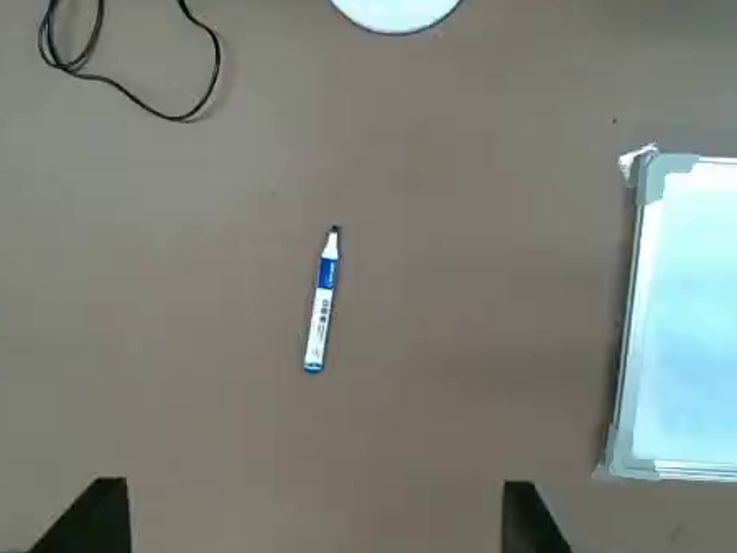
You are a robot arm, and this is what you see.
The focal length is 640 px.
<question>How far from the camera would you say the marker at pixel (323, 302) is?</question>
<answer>22.8 in</answer>
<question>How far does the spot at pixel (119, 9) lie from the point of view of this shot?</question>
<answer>22.2 in</answer>
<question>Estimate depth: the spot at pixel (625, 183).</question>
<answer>22.6 in</answer>
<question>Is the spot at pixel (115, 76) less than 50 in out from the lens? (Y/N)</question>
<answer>Y</answer>
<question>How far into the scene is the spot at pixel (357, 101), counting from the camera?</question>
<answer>22.5 in</answer>
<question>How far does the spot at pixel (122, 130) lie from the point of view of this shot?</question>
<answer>22.7 in</answer>
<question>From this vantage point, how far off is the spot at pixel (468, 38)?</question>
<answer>22.2 in</answer>
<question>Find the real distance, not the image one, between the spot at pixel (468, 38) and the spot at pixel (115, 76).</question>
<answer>12.5 in</answer>
